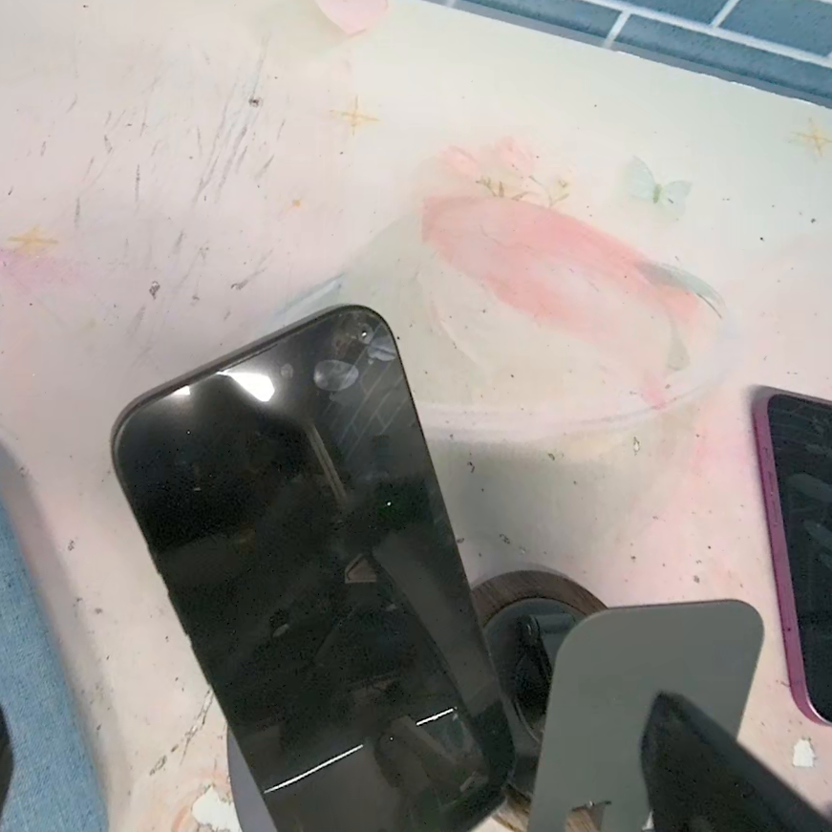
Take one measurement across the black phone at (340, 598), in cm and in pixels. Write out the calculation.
True size ≈ 7.0 cm
Endpoints: (198, 659), (456, 550)
Apparent size = sqrt((456 - 198)^2 + (659 - 550)^2) = 280 px
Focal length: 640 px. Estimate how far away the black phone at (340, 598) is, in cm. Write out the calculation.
Depth = focal length * true size / apparent size = 640 * 7.0 / 280 = 16.0 cm
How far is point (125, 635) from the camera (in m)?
0.259
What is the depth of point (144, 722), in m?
0.247
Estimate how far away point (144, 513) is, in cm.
14.2
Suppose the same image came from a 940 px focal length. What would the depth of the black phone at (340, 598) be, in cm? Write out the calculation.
Depth = focal length * true size / apparent size = 940 * 7.0 / 280 = 23.5 cm
